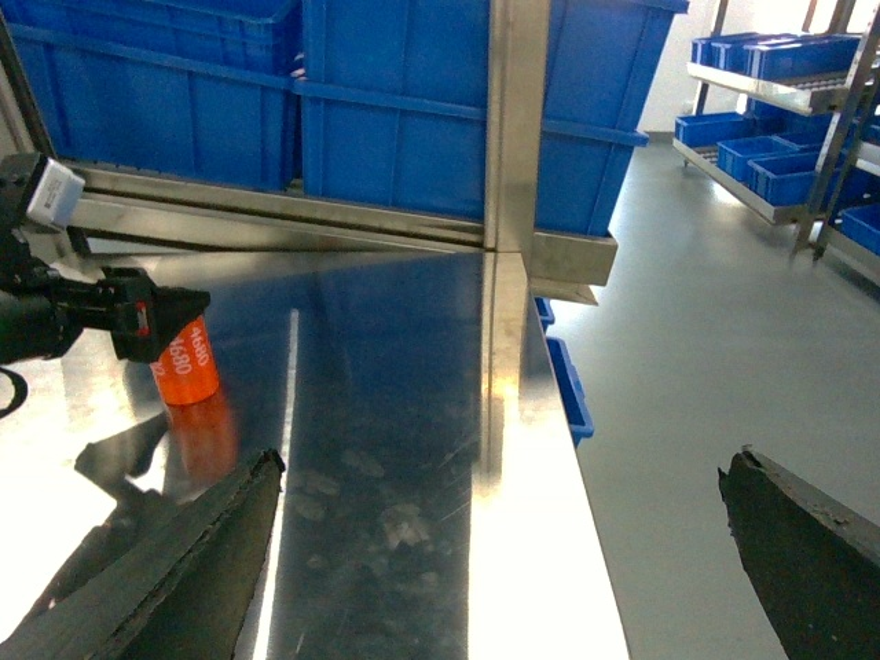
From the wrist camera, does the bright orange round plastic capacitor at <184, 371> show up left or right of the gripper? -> Left.
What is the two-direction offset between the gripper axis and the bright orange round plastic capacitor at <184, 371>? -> 223 mm left, 167 mm down.
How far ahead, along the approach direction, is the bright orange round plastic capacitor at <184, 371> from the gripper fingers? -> 284 mm.
